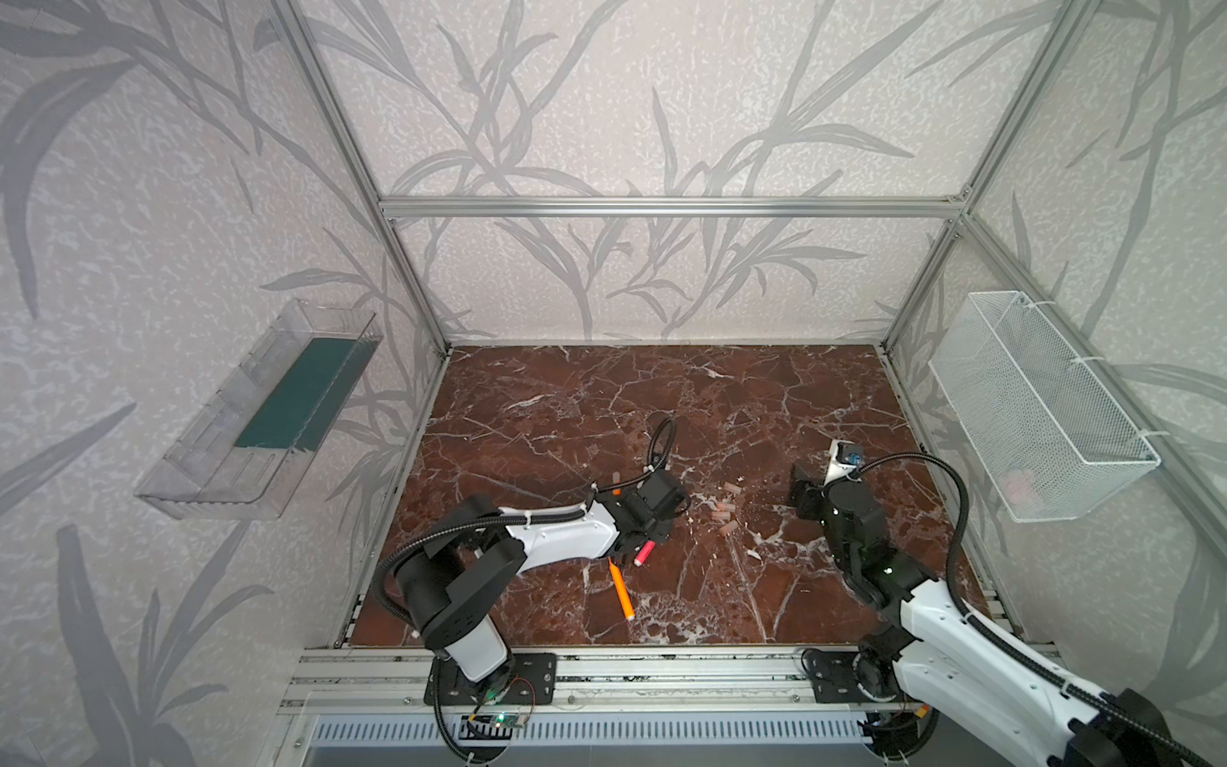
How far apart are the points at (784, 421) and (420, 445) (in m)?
0.82
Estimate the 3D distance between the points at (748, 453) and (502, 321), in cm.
70.4
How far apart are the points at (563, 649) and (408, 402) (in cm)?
67.9
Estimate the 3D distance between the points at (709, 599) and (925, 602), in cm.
37.4
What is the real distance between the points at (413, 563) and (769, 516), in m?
0.68
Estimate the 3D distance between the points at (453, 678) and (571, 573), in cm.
23.8
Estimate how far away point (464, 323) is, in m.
1.23
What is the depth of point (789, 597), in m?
0.84
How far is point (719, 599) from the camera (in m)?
0.83
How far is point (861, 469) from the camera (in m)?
0.69
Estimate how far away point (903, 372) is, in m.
1.24
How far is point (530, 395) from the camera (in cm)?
112.8
